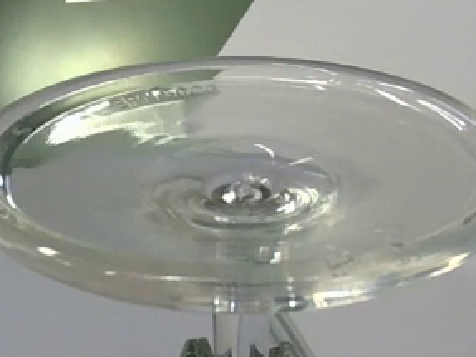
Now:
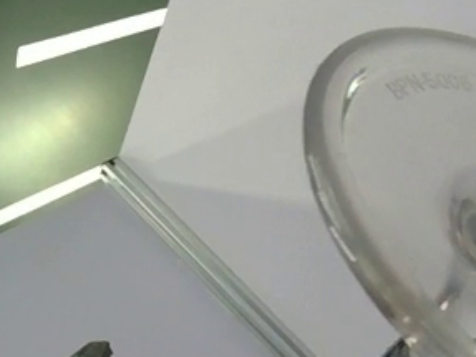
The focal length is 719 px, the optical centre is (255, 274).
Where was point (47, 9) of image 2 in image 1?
out of view
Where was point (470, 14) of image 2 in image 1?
out of view
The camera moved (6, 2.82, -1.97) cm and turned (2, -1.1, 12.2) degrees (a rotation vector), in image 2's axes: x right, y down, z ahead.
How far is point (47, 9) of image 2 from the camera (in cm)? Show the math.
Match in image 1: out of view, so can't triangulate
Depth by eye ≈ 131.4 cm
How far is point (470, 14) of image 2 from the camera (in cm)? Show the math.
Match in image 1: out of view, so can't triangulate
Depth by eye ≈ 65.6 cm
